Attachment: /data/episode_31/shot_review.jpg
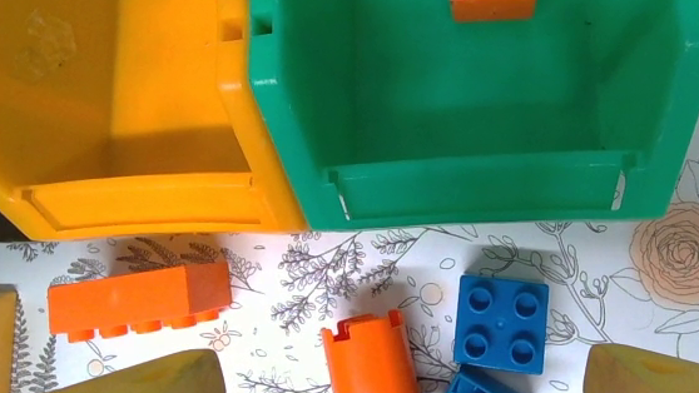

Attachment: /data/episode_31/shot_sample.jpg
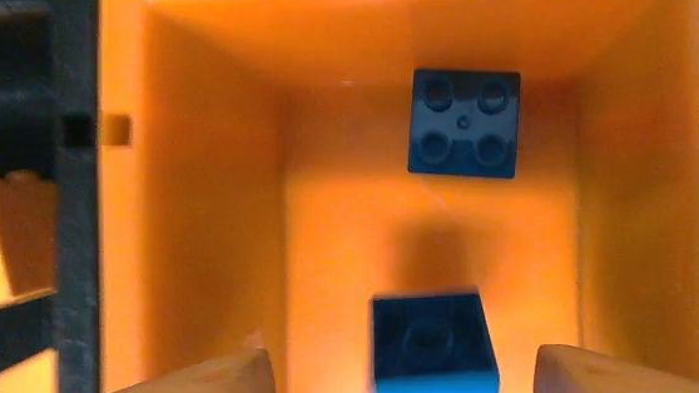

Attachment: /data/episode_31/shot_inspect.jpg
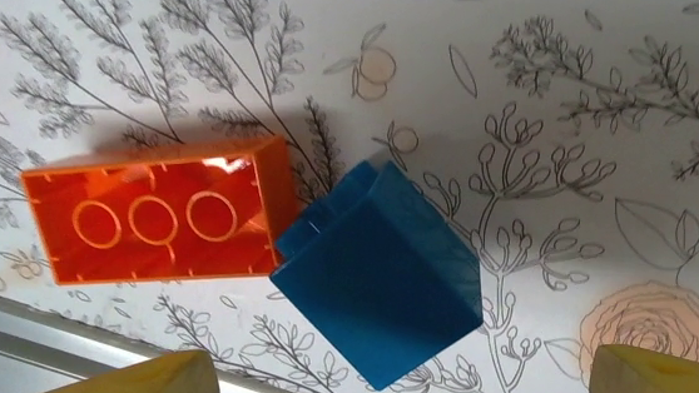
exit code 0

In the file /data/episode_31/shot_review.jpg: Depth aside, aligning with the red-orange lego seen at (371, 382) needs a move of 10 millimetres left and 63 millimetres down.
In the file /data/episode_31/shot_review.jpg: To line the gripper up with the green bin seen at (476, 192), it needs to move 25 millimetres right.
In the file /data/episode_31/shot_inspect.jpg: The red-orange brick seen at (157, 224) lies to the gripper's left.
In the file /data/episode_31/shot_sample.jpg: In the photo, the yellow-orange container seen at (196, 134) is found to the left of the gripper.
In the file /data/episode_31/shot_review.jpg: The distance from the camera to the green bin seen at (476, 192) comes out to 161 millimetres.
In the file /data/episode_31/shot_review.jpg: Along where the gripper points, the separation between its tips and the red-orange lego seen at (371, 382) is 55 millimetres.
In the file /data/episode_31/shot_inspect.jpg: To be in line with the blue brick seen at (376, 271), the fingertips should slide 6 millimetres left.
